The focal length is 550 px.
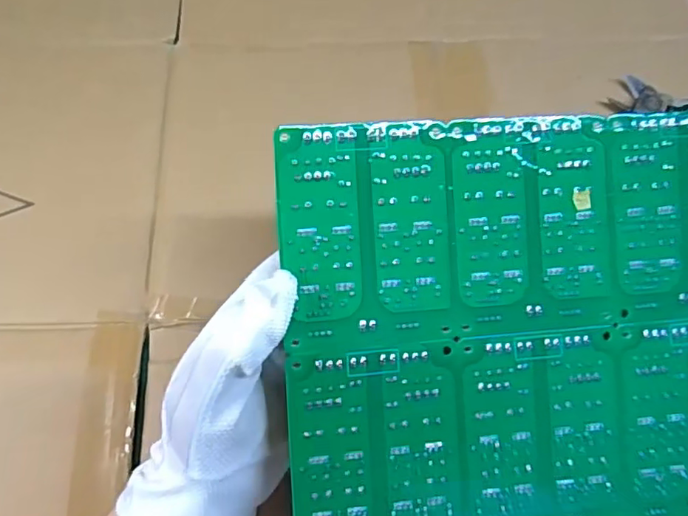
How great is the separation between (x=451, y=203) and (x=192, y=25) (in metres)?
0.28

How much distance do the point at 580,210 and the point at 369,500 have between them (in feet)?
0.48

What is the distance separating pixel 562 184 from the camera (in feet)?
0.77

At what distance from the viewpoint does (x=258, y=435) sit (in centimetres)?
23.0

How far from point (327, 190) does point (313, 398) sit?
8.2 centimetres

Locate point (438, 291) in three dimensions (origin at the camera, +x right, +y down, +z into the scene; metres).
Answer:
(0.037, 0.013, 0.228)

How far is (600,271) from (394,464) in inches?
4.59

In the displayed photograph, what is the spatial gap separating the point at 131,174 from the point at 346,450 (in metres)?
0.24

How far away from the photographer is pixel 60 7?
0.40 meters

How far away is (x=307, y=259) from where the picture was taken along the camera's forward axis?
216 mm

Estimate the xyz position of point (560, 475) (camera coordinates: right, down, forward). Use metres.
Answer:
(0.089, 0.088, 0.246)

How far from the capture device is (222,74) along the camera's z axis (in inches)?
15.55

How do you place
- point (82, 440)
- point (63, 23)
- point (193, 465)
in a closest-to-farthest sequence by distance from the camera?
1. point (193, 465)
2. point (82, 440)
3. point (63, 23)

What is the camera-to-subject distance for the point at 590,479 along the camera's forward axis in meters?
0.25

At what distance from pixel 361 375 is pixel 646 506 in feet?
0.45

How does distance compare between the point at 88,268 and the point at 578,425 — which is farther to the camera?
the point at 88,268

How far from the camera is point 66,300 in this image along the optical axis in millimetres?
332

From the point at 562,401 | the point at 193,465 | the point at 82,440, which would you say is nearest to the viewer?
the point at 193,465

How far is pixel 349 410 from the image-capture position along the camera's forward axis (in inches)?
8.89

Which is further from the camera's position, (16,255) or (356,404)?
(16,255)

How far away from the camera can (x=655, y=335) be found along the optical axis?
9.75 inches

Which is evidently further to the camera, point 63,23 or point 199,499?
point 63,23

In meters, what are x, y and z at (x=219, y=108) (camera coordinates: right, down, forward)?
(-0.091, -0.109, 0.387)
